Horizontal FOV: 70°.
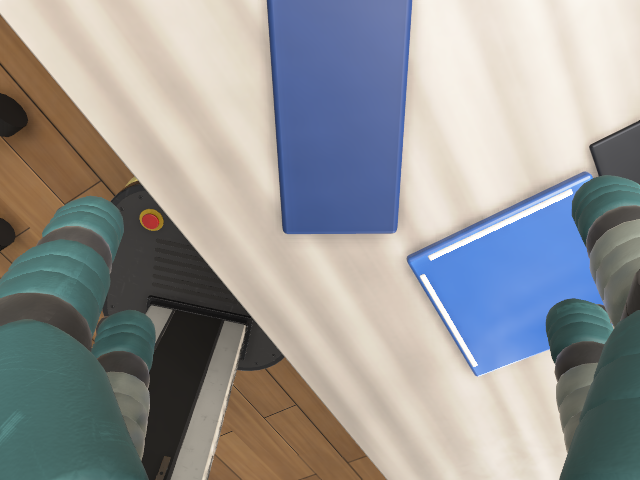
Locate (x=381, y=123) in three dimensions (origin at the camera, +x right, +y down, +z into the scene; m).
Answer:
(0.037, -0.071, 0.277)

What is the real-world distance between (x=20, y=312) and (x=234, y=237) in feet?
0.84

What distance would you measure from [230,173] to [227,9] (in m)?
0.10

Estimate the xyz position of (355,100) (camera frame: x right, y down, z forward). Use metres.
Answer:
(0.021, -0.083, 0.271)

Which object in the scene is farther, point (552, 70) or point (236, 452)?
point (236, 452)

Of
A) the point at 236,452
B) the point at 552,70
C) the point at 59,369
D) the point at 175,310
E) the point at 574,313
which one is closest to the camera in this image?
the point at 59,369

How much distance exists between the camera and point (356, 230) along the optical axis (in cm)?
31.2

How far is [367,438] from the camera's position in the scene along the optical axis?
1.393ft

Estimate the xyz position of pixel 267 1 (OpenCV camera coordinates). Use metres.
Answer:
(-0.029, -0.131, 0.249)

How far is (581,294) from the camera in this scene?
331 mm

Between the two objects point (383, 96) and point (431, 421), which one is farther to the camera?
point (431, 421)

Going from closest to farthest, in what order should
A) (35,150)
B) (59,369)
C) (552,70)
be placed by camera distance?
(59,369)
(552,70)
(35,150)

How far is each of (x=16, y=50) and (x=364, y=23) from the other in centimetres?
104.9

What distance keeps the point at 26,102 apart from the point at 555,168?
1146mm

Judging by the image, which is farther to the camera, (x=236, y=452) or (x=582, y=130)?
(x=236, y=452)

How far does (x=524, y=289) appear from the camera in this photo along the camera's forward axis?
12.99 inches

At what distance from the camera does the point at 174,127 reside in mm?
290

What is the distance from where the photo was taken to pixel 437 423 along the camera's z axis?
1.352ft

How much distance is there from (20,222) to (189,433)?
0.82 meters

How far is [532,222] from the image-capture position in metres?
0.30

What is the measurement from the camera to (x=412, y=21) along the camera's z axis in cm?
25.7

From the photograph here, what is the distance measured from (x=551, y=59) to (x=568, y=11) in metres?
0.03

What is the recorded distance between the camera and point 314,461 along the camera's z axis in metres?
1.62
